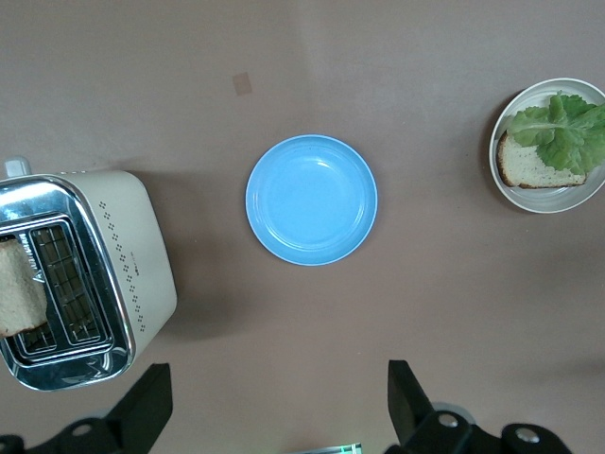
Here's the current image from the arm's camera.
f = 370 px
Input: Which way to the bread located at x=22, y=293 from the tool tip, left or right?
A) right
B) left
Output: B) left
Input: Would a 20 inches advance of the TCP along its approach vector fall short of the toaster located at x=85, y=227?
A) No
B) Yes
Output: A) No
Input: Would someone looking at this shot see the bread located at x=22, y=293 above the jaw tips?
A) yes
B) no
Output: A) yes
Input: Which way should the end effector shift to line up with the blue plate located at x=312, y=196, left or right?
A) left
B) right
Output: B) right
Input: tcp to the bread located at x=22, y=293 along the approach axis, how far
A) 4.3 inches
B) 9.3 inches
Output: B) 9.3 inches
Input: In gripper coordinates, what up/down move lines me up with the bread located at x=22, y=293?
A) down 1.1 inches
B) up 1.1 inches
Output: A) down 1.1 inches
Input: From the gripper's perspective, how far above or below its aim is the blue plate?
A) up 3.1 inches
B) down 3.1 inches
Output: A) up 3.1 inches
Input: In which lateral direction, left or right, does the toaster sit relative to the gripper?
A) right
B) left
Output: B) left
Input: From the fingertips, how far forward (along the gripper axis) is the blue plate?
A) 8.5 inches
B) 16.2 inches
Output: B) 16.2 inches
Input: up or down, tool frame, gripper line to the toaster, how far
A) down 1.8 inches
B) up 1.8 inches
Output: B) up 1.8 inches
